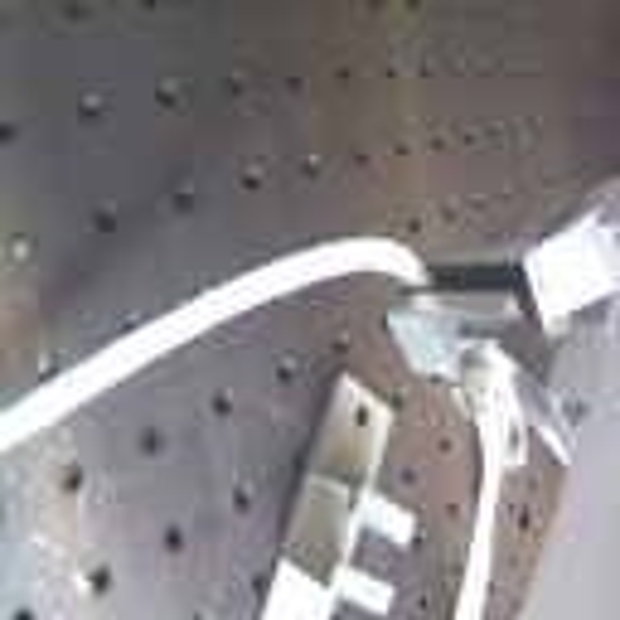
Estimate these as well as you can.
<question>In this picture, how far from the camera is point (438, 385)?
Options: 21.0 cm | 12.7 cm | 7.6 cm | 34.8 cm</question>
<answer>21.0 cm</answer>
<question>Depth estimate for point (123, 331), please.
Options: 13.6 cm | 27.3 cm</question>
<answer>13.6 cm</answer>
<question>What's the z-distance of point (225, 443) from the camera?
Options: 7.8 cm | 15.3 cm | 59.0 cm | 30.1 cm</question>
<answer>15.3 cm</answer>
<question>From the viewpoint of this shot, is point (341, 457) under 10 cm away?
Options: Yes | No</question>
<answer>No</answer>
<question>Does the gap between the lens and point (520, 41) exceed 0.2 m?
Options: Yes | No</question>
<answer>Yes</answer>
